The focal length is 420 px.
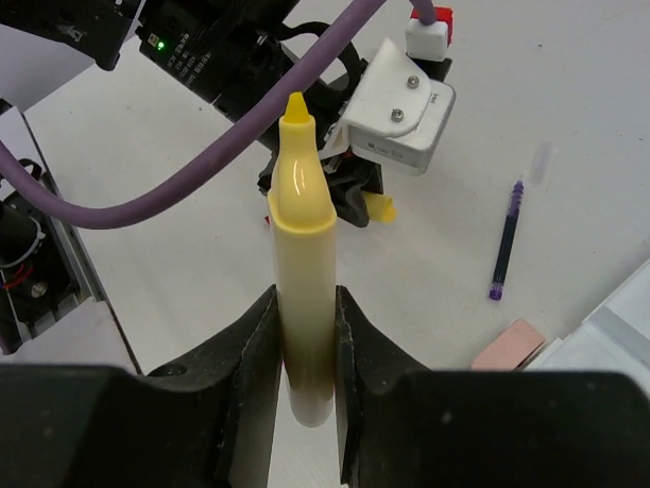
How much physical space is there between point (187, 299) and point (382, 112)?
29.5 cm

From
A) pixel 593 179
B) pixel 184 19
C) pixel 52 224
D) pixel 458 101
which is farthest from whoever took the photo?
pixel 52 224

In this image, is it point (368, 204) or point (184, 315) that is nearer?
point (368, 204)

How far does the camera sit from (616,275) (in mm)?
323

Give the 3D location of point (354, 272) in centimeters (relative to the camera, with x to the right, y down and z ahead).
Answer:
(2.7, 2.6, 38.0)

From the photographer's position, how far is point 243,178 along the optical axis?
1.534 ft

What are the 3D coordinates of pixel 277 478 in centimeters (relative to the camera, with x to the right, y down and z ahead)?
(-3.6, 18.0, 31.5)

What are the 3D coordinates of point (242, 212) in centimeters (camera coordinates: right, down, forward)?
(-8.8, -3.4, 44.5)

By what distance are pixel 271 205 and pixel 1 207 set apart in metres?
0.487

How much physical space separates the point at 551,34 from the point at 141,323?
0.533 metres

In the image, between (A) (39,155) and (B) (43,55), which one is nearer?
(A) (39,155)

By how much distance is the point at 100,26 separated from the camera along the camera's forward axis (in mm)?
203

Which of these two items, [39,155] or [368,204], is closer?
[368,204]

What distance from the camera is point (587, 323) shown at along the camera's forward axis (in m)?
0.306

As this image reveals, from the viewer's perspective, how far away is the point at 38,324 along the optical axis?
0.446m

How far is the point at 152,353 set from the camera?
39.2 cm

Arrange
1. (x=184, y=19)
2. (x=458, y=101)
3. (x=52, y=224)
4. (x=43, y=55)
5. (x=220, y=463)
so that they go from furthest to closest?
(x=43, y=55) → (x=52, y=224) → (x=458, y=101) → (x=184, y=19) → (x=220, y=463)

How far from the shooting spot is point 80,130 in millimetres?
589

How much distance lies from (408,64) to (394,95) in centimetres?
1.7

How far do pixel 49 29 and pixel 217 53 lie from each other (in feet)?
0.262

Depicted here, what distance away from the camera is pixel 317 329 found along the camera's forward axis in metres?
0.109

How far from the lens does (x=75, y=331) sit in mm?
427

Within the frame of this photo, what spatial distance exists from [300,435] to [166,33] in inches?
11.43
